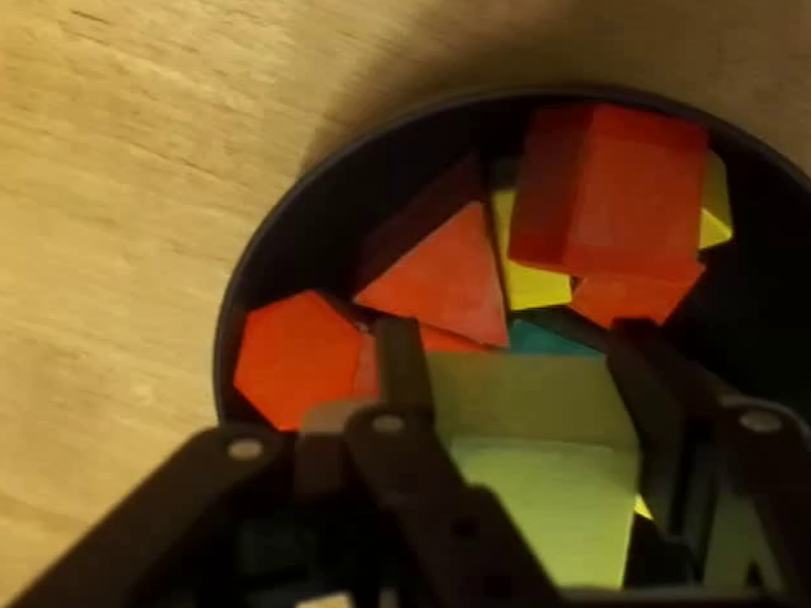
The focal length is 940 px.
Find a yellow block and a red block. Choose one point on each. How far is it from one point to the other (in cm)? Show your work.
Yellow block: at (713, 199), depth ≈ 22.3 cm
Red block: at (610, 177), depth ≈ 21.1 cm
Difference across the image ≈ 2.8 cm
Depth difference = 22.3 - 21.1 = 1.2 cm
Total distance = √(difference across the image² + depth difference²) = √(2.8² + 1.2²) = 3.0 cm
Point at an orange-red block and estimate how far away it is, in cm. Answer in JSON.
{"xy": [428, 254], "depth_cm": 23.7}
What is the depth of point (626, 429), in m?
0.143
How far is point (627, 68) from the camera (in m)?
0.265
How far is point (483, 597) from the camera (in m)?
0.086
